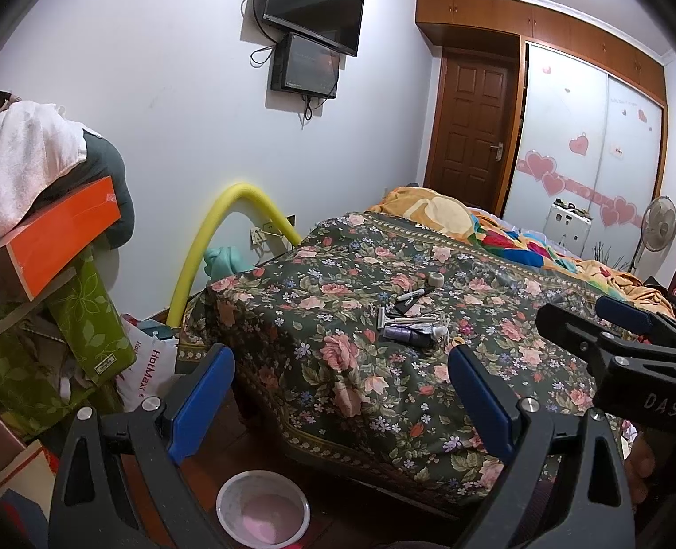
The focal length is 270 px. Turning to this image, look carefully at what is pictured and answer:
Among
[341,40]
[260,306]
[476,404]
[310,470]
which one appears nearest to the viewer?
[476,404]

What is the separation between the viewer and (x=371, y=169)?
201.2 cm

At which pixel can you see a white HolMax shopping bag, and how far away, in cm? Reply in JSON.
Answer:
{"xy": [141, 372], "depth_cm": 63.0}

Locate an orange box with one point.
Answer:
(57, 239)

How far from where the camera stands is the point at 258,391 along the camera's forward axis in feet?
1.512

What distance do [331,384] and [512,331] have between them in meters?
0.386

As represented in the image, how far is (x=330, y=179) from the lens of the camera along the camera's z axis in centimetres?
163.0

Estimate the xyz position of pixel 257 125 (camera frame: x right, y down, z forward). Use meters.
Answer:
(-0.356, -0.655, 1.036)

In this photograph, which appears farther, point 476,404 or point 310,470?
point 310,470

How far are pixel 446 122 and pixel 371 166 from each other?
1.352 meters

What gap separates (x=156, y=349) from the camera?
67.6 centimetres

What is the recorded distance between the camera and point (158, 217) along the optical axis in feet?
2.719

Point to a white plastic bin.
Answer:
[263, 509]

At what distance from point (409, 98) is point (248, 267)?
7.287 feet

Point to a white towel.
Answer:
[21, 155]

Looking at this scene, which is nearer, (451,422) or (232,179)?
(451,422)

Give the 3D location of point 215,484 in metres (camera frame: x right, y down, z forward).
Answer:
(-0.332, 0.569, 0.515)

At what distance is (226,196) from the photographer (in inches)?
40.33

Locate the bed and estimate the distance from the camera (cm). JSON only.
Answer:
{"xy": [385, 385], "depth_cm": 36.7}

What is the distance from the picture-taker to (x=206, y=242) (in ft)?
3.310

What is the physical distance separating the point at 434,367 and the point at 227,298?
0.372 meters

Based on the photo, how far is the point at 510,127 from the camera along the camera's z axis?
197.2cm
